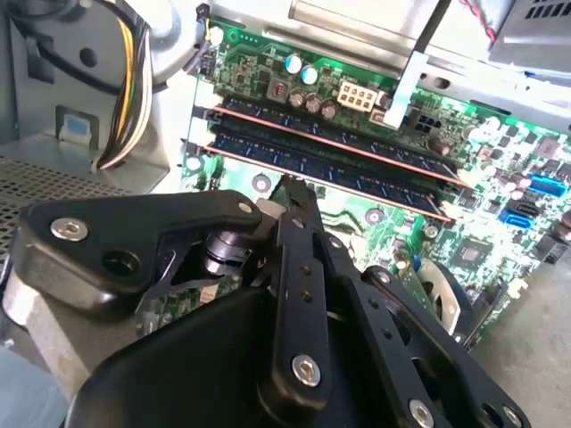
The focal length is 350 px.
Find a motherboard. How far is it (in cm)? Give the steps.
Location: (460, 189)
Edges: (207, 116), (564, 249)
Size in pixels = sqrt((564 - 207)^2 + (249 - 116)^2) = 381 px
Physical size: about 23.1 cm
Distance from the camera = focal length * physical size / size in pixels = 350 * 23.1 / 381 = 21.2 cm
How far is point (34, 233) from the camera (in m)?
0.063
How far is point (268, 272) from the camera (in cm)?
9.7
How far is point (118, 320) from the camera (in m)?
0.067
